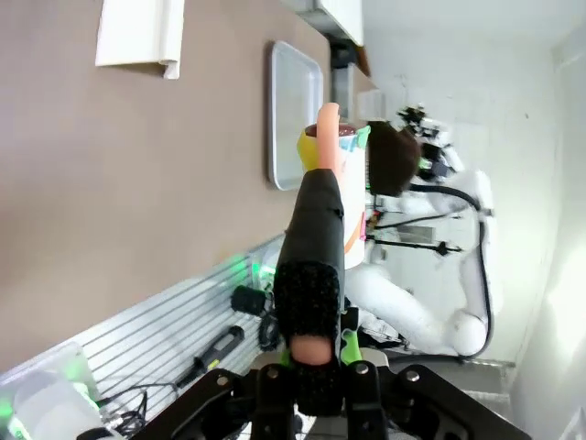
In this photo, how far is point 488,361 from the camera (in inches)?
143.66

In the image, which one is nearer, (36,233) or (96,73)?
(36,233)

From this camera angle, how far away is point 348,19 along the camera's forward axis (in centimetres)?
127.0

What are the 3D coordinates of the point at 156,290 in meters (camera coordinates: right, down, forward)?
(-0.216, 0.102, 0.488)

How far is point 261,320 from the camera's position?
1106mm

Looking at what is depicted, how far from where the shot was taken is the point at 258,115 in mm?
701

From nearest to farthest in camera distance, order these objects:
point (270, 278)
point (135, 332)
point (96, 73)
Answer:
point (96, 73) < point (135, 332) < point (270, 278)

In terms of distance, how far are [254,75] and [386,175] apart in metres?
0.35

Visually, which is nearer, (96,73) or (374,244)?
(96,73)

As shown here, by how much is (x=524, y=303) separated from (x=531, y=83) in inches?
103.22

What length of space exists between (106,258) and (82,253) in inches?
1.59

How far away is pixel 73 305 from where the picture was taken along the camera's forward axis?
0.35 meters

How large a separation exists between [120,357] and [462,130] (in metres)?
3.84

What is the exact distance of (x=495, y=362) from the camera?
3.60 m

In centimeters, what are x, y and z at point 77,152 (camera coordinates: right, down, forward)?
(-26.1, -8.8, 33.8)

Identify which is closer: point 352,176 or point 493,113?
point 352,176

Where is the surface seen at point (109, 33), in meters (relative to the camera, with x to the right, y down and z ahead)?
(-0.232, -0.242, 0.326)

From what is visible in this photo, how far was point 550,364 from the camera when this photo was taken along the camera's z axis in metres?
2.46

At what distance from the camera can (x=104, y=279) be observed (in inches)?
15.60

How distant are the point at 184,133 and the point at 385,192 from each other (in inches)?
16.55

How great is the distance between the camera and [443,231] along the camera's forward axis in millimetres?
3506

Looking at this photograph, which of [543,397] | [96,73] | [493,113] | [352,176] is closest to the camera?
[352,176]

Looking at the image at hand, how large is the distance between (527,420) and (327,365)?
4042 mm
